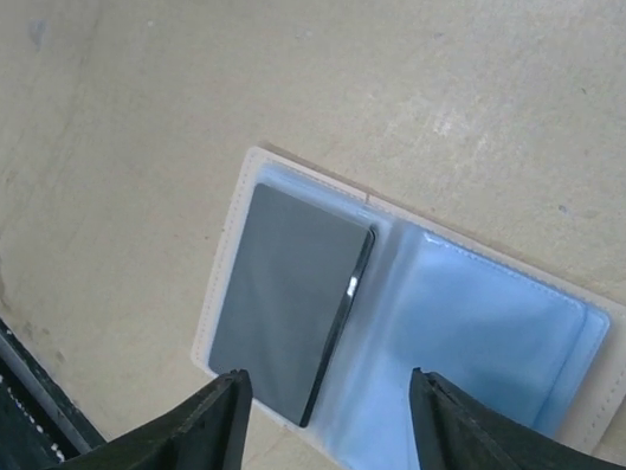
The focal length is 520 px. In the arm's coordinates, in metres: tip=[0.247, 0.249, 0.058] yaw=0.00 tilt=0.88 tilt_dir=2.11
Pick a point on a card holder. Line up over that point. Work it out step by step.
Card holder: pixel (465, 315)
Spot straight below the gripper: (395, 335)
Offset right in the image ≈ 0.026 m
Offset up in the image ≈ 0.009 m
Image right, in the arm's axes = (cos(yaw), sin(yaw)) = (cos(0.00), sin(0.00)) = (1.000, 0.000)
Image up, in the arm's axes = (-sin(yaw), cos(yaw)) = (0.000, 1.000)
Move = offset right × image right + offset up × image up = 0.026 × (1.000, 0.000) + 0.009 × (0.000, 1.000) = (0.026, 0.009) m
Target = tip + move = (0.247, 0.249) + (0.026, 0.009) = (0.273, 0.258) m
Length of the move = √(0.026² + 0.009²) = 0.028 m
Already lined up (within 0.02 m)? 0.028 ≥ 0.02, so no
